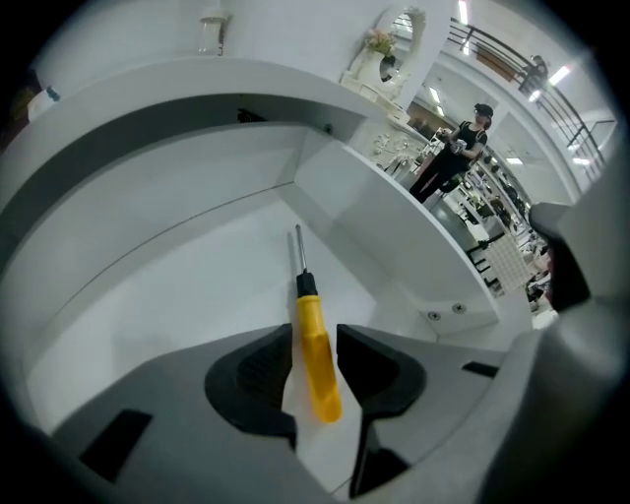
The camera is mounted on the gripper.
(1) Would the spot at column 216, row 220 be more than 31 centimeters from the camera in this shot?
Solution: no
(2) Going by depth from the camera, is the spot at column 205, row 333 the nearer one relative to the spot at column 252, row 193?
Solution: yes
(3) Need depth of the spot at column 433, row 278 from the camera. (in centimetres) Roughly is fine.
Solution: approximately 12 centimeters
